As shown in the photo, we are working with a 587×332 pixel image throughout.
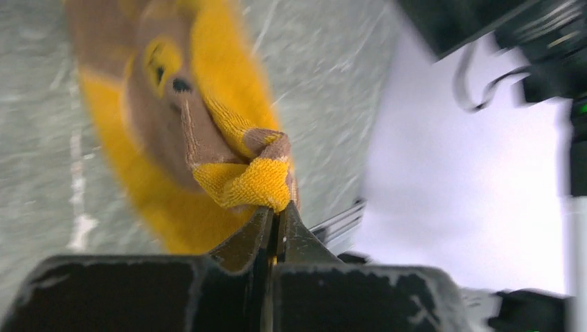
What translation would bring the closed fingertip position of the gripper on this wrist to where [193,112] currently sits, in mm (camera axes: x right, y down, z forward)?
(-47, -47, 11)

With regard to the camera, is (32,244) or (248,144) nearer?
(248,144)

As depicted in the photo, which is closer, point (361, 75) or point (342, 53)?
point (342, 53)

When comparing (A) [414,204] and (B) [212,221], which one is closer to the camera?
(B) [212,221]

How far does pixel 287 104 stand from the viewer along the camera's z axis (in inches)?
17.04

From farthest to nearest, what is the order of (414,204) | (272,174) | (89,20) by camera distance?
(414,204) > (89,20) > (272,174)

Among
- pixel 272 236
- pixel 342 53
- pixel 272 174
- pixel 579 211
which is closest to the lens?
pixel 272 236

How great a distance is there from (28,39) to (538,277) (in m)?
0.840

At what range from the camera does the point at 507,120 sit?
0.592 meters

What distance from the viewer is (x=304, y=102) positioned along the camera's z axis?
1.514 feet

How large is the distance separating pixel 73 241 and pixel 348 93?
471 mm

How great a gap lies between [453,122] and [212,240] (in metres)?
0.649

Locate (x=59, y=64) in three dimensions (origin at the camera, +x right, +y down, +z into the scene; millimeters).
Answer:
(-169, -75, 214)

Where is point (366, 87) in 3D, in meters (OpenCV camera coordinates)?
(0.152, -0.165, 0.613)

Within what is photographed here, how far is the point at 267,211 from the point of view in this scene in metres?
0.119

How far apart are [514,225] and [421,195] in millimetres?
190

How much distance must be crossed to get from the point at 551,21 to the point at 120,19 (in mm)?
290

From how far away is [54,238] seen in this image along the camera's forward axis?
0.816 feet

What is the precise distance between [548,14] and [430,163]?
0.542m

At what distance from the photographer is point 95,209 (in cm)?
26.8

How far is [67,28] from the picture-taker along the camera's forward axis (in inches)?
8.32

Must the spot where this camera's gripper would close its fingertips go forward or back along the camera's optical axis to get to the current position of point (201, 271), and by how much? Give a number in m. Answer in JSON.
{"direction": "back", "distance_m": 0.115}

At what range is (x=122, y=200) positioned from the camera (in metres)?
0.284

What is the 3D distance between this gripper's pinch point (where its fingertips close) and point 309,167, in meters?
0.390

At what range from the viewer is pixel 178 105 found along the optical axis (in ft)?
0.560

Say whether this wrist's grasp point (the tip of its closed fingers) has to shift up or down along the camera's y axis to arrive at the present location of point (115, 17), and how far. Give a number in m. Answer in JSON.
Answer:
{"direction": "up", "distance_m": 0.127}

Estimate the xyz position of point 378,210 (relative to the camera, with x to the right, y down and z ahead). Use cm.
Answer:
(22.8, 11.3, 78.8)
